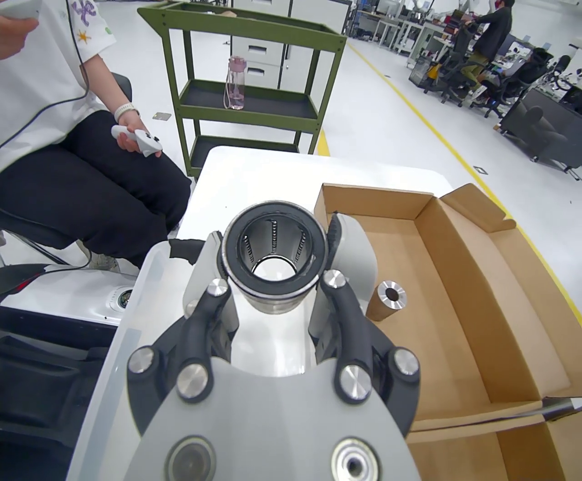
The linear bearing at column 272, row 295 and the point at column 118, row 56: which of them is farther from the lens?
a. the linear bearing at column 272, row 295 b. the point at column 118, row 56
b. the point at column 118, row 56
how far away is the point at column 436, row 263 from the camera in this shot
a. 35.5 centimeters b. 16.8 centimeters
a. 35.5 centimeters
Which one is closer to the lens, the point at column 206, row 57 or the point at column 124, row 279, in this image?
a. the point at column 124, row 279 b. the point at column 206, row 57
a. the point at column 124, row 279
The point at column 123, row 20 farther than the point at column 239, row 39 by?
a. 95.4 centimeters b. 195.4 centimeters
b. 195.4 centimeters
